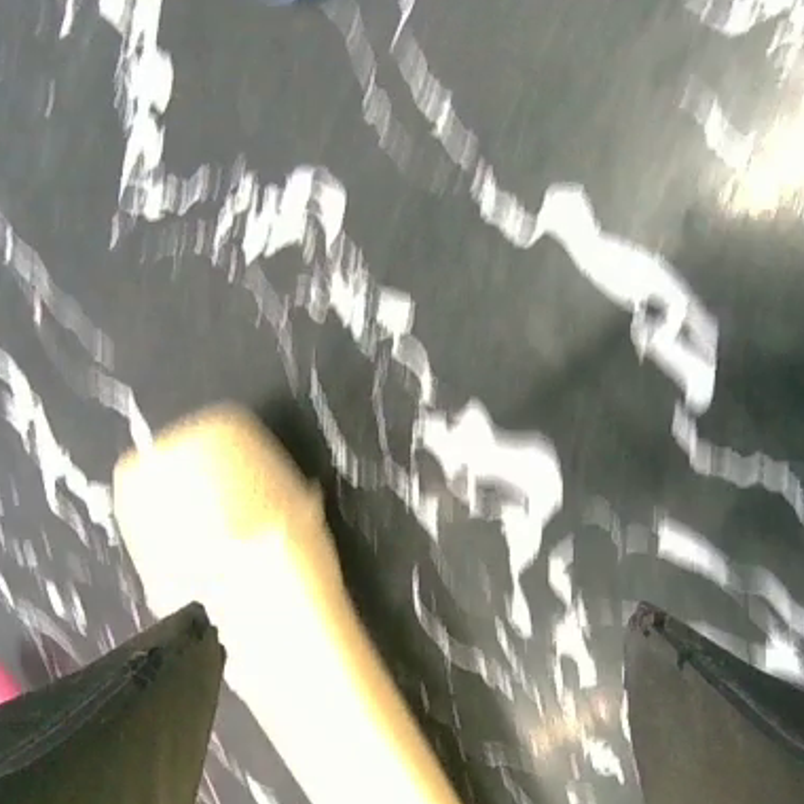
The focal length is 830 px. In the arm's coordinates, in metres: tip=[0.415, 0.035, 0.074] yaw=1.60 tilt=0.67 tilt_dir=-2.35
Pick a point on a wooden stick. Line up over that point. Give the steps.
Wooden stick: pixel (223, 527)
Where the gripper would land: (544, 510)
Gap right in the image ≈ -0.063 m
Gap up in the image ≈ -0.002 m
Image right, in the arm's axes = (cos(yaw), sin(yaw)) = (cos(1.60), sin(1.60)) = (-0.029, 1.000)
Image up, in the arm's axes = (-sin(yaw), cos(yaw)) = (-1.000, -0.029)
Move = gap right × image right + gap up × image up = -0.063 × (-0.029, 1.000) + (-0.002) × (-1.000, -0.029) = (0.004, -0.063) m
Target = tip + move = (0.415, 0.035) + (0.004, -0.063) = (0.419, -0.028) m
Distance to move = √(0.004² + (-0.063)²) = 0.063 m
Already lined up (within 0.02 m)? 0.063 ≥ 0.02, so no
